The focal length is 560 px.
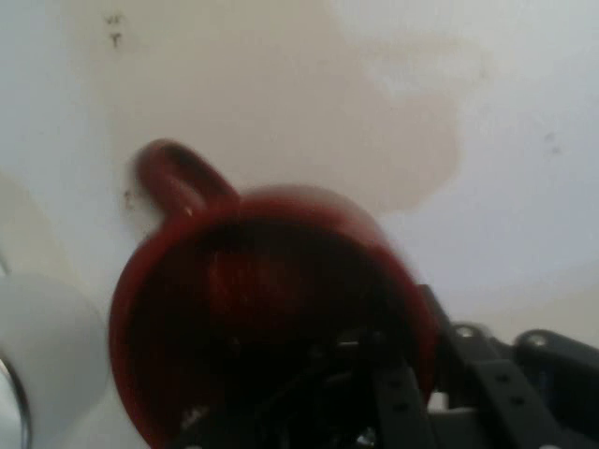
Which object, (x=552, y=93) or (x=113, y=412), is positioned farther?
(x=113, y=412)

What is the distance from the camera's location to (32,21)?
0.255 metres

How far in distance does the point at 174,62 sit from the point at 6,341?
0.133 m

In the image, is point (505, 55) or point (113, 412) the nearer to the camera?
point (505, 55)

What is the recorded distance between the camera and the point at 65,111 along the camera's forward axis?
10.16 inches

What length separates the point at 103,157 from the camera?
0.849ft

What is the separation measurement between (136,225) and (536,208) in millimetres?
179

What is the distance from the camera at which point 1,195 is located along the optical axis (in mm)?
264

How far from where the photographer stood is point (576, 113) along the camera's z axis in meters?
0.242

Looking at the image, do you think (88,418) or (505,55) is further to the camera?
(88,418)

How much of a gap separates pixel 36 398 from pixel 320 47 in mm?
178

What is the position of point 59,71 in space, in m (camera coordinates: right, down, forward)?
(-0.108, -0.068, 0.256)

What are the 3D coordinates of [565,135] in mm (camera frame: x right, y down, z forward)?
(113, -38, 243)

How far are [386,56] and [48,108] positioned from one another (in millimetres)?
153

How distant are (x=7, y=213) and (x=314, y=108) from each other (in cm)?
15.0

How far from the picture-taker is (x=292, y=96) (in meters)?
0.250

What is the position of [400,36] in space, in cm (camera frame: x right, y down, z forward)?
(4.3, -8.1, 24.4)

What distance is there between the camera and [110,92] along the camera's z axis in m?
0.256

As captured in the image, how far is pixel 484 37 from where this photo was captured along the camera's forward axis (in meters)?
0.242

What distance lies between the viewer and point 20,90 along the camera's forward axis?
259mm

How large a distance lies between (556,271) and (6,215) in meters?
0.250
